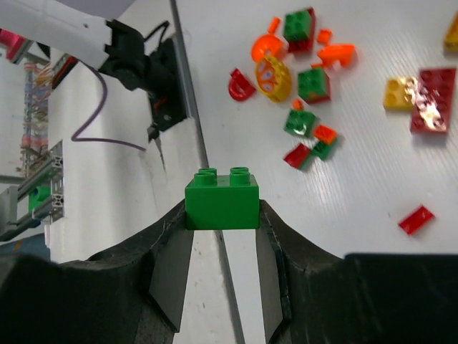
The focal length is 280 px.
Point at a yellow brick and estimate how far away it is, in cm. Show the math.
Location: (399, 89)
Opposite edges: (398, 110), (401, 77)
Size in pixels = √((401 - 398)² + (110 - 77)²) = 33 px
Real size ≈ 3.7 cm
Distance from the camera = focal length × real size / size in pixels = 280 × 3.7 / 33 = 31.4 cm
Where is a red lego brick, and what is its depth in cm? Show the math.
Location: (431, 114)
Opposite edges: (429, 132), (436, 68)
Size in pixels = √((436 - 429)² + (132 - 68)²) = 64 px
Real size ≈ 6.5 cm
Distance from the camera = focal length × real size / size in pixels = 280 × 6.5 / 64 = 28.4 cm
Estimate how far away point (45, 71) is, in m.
2.295
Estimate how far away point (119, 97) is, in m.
0.699
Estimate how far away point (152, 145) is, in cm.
58.4
